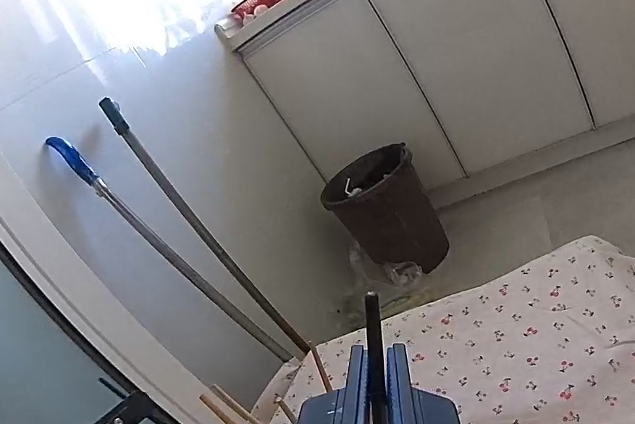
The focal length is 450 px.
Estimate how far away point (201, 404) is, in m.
0.593
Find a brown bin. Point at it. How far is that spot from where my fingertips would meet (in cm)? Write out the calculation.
Where the fingertips would meet: at (382, 374), depth ≈ 12.9 cm
Brown bin: at (392, 218), depth ≈ 107.4 cm
Ahead = object depth − fingertip depth = 107.4 − 12.9 = 94.5 cm
Right of the fingertips ≈ 3.2 cm
Down from the fingertips ≈ -11.4 cm
Distance = √(ahead² + right² + down²) = √(94.5² + 3.2² + (-11.4)²) = 95.2 cm
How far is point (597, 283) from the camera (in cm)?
49.7
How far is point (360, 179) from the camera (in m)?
1.223
